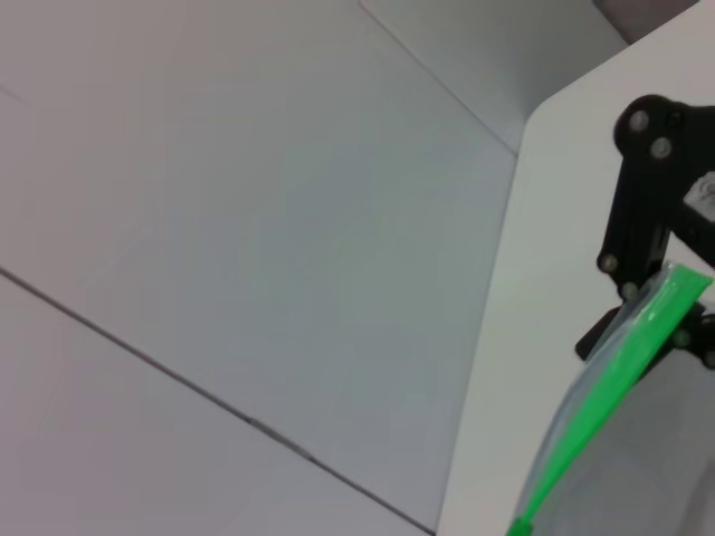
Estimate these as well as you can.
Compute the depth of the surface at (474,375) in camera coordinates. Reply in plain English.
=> Roughly 21.0 inches.
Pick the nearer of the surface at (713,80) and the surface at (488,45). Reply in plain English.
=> The surface at (713,80) is closest.
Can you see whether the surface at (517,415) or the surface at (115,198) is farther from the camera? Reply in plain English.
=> I think the surface at (517,415).
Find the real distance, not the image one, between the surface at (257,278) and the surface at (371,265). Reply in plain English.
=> Approximately 3.9 inches.
